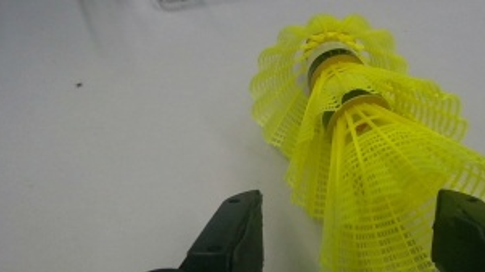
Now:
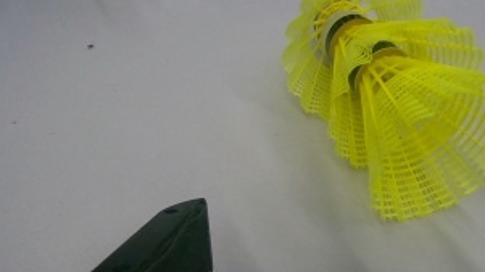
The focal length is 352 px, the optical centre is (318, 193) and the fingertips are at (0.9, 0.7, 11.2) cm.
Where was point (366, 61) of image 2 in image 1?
[336, 109]
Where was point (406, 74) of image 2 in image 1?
[382, 132]
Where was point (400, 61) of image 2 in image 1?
[380, 114]
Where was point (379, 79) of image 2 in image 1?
[353, 130]
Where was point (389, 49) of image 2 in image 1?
[371, 96]
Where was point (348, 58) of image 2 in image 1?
[321, 100]
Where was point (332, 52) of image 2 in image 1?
[312, 84]
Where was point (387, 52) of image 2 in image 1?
[368, 99]
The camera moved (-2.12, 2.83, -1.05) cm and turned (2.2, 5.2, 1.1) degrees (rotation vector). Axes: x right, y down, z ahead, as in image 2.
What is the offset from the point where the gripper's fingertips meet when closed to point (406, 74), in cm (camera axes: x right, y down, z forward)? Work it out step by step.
In image 1: (382, 132)
Lens distortion: small
Corrected for the turn = (382, 132) rotated by (-2.2, -5.2, -1.1) degrees = (348, 146)
Parallax in y = 146 - 74 = 72 px
Pixels from centre = 146 - 193 = -47 px
Depth = (focal length * move down - pixels from centre * move ahead) / parallax = (352 * 2.83 - (-47) * (-1.05)) / 72 = (996.16 - 49.35) / 72 = 946.81 / 72 = 13.2 cm
Right of the camera = (x - centre x) * depth / focal length = (406 - 318) * 13.2 / 352 = 3.3 cm
Down from the camera = (y - centre y) * depth / focal length = (74 - 193) * 13.2 / 352 = -4.5 cm
Offset = (right, down, depth) - fingertips = (3.3, -4.5, 13.2) - (0.9, 0.7, 11.2) = (2.4, -5.2, 2.0) cm
Between the fingers? no
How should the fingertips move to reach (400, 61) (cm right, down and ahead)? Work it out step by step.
In image 1: (380, 114)
Lens distortion: small
Corrected for the turn = (380, 114) rotated by (-2.2, -5.2, -1.1) degrees = (346, 128)
Parallax in y = 128 - 61 = 67 px
Pixels from centre = 128 - 193 = -65 px
Depth = (focal length * move down - pixels from centre * move ahead) / parallax = (352 * 2.83 - (-65) * (-1.05)) / 67 = (996.16 - 68.25) / 67 = 927.91 / 67 = 13.8 cm
Right of the camera = (x - centre x) * depth / focal length = (400 - 318) * 13.8 / 352 = 3.2 cm
Down from the camera = (y - centre y) * depth / focal length = (61 - 193) * 13.8 / 352 = -5.2 cm
Offset = (right, down, depth) - fingertips = (3.2, -5.2, 13.8) - (0.9, 0.7, 11.2) = (2.3, -5.9, 2.6) cm
Between the fingers? no
